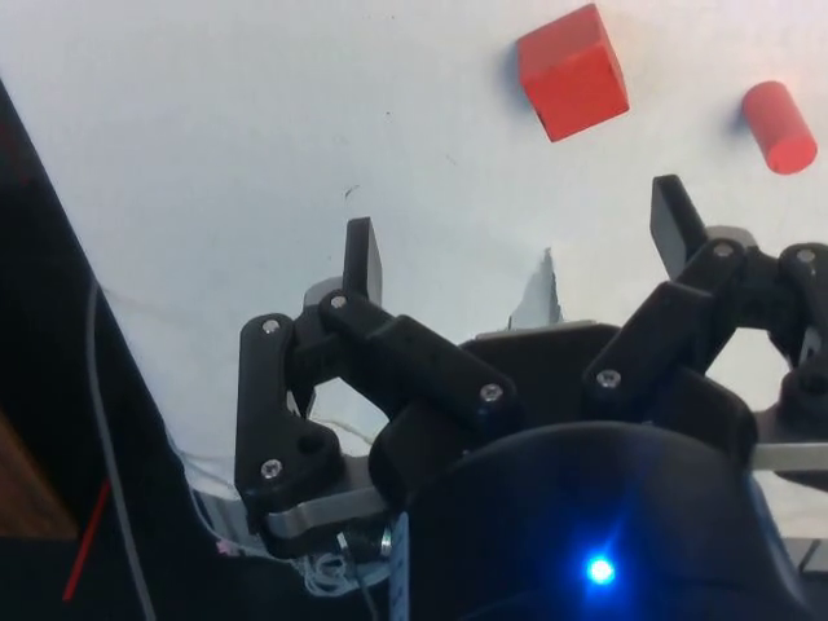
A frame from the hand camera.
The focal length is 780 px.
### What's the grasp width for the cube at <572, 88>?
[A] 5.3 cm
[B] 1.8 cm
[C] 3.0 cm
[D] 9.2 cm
[A] 5.3 cm

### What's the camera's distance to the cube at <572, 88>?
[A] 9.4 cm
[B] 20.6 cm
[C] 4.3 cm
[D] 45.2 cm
[D] 45.2 cm

